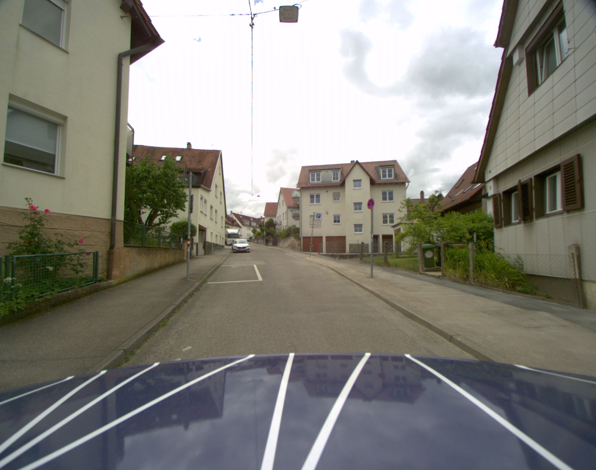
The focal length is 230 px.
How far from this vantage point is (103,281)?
18.4 ft

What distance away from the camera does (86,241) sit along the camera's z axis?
5.43 m

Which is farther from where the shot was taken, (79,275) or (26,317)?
(79,275)

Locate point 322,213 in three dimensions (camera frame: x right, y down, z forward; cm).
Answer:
(301, -263, 2813)

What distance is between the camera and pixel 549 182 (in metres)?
5.43

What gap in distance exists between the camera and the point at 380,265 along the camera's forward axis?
1153 centimetres

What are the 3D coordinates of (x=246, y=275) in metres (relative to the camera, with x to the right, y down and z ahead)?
(-2.32, 1.82, 10.02)

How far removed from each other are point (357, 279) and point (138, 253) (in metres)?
8.10

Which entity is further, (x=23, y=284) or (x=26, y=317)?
(x=23, y=284)

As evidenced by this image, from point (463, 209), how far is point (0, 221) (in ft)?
99.9

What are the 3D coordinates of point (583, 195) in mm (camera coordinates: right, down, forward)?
(5216, -712, 4280)

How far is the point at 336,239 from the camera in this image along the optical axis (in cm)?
2780

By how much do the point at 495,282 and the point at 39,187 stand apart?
1108cm

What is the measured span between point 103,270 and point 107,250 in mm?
495

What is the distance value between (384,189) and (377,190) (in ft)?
2.41

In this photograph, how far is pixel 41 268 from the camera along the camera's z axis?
4.04m

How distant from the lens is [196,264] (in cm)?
1326

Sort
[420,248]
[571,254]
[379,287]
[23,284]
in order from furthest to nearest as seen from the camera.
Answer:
[420,248] > [379,287] > [571,254] > [23,284]

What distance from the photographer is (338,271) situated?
1195cm

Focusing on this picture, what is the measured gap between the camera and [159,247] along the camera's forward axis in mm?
9543

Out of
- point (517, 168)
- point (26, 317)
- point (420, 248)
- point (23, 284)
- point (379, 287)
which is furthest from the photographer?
point (420, 248)

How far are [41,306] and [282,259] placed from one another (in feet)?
45.3

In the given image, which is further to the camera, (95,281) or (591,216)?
(95,281)
